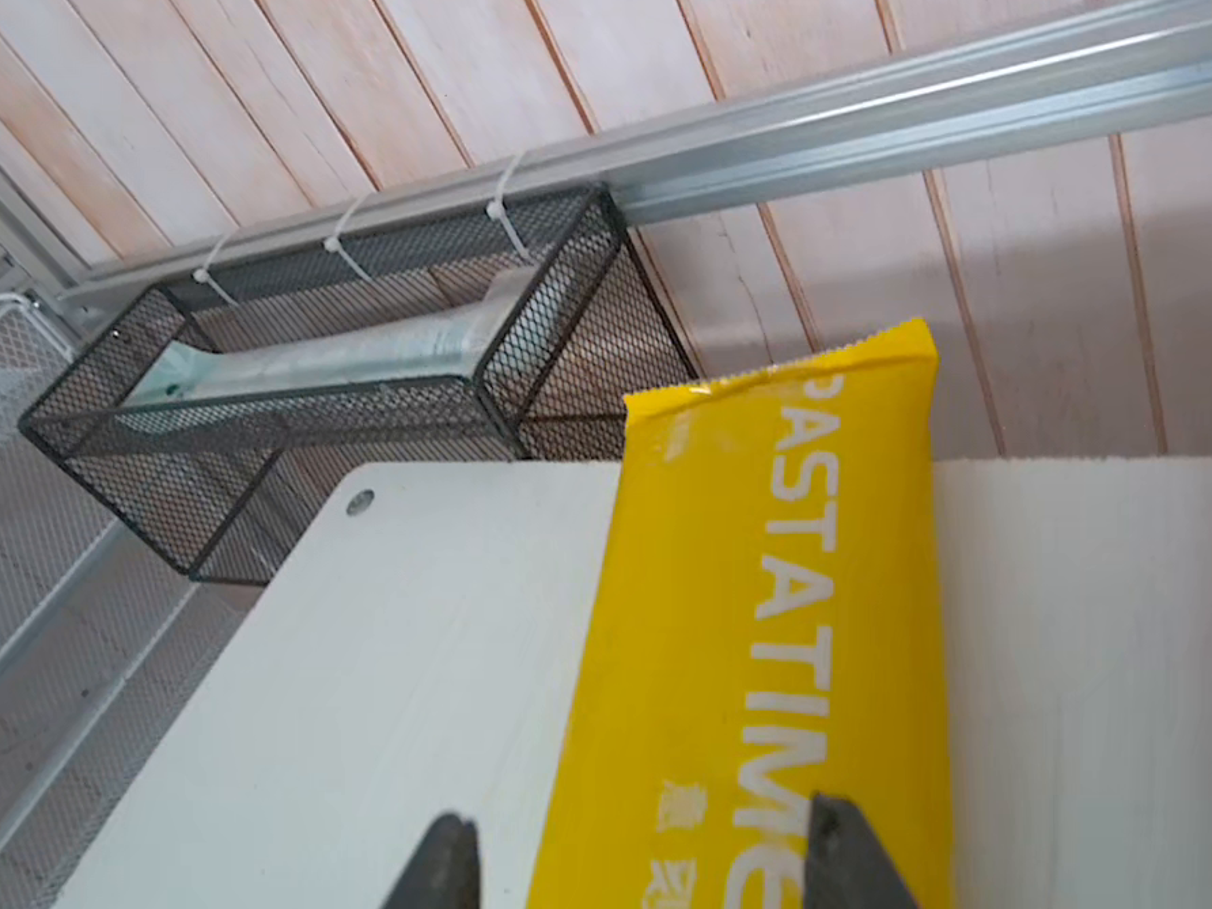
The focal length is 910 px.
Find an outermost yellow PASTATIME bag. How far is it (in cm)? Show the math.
Location: (756, 697)
Edges: (571, 716), (948, 794)
Size in the image = sqrt((948 - 571)**2 + (794 - 716)**2) = 385 px
Actual size ~ 7.3 cm
Distance = focal length * actual size / size in the image = 910 * 7.3 / 385 = 17.3 cm
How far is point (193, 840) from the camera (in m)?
0.254
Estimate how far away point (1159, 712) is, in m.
0.167
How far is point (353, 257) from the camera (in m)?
0.457
